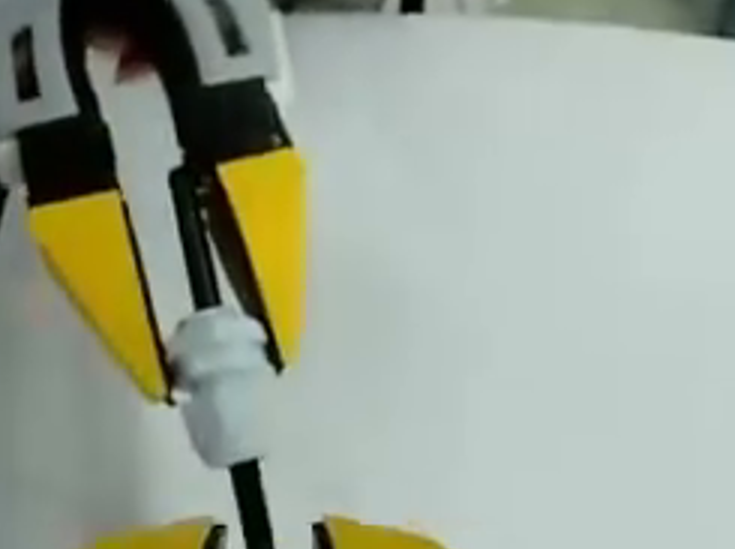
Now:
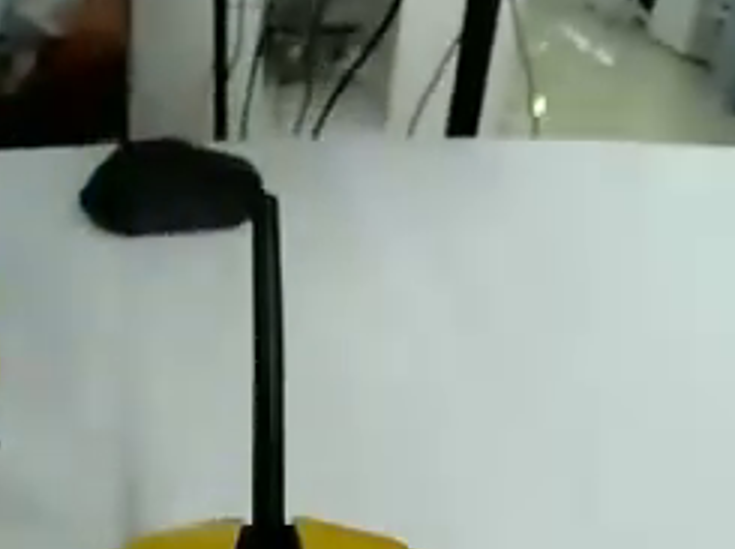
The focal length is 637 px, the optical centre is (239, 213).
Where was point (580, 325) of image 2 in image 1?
[450, 112]
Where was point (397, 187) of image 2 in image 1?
[336, 40]
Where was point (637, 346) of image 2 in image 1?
[491, 126]
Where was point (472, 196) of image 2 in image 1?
[389, 45]
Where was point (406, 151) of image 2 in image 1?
[346, 21]
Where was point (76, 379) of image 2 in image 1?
[130, 134]
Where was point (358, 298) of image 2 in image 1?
[301, 95]
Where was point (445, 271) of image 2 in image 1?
[361, 83]
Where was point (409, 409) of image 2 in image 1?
[327, 144]
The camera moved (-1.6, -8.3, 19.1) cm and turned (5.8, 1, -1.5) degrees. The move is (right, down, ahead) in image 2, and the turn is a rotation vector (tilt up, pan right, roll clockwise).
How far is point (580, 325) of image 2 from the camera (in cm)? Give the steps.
Same point in image 1: (450, 112)
Lens distortion: too large to triangulate
Depth ≈ 28.6 cm
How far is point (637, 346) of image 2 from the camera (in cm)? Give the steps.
Same point in image 1: (491, 126)
Lens distortion: too large to triangulate
Depth ≈ 27.3 cm
